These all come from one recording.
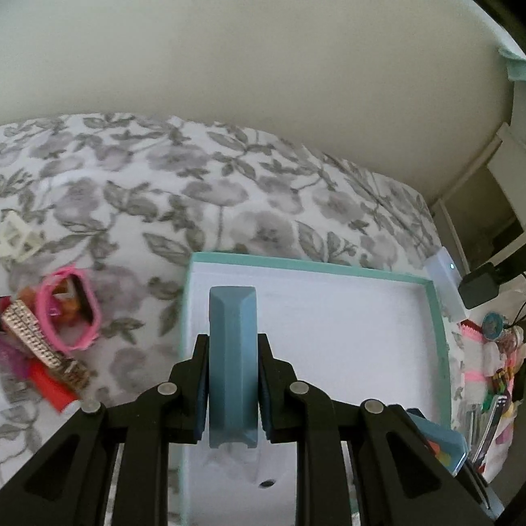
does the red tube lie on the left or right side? Left
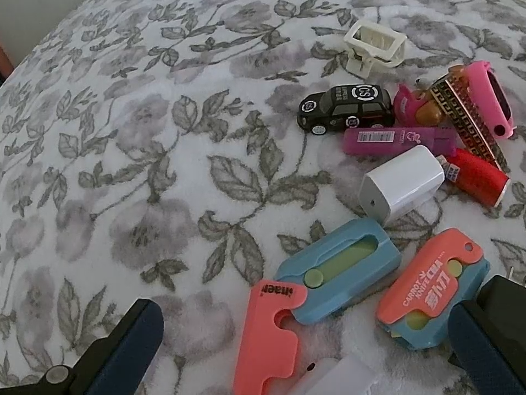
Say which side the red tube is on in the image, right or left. Right
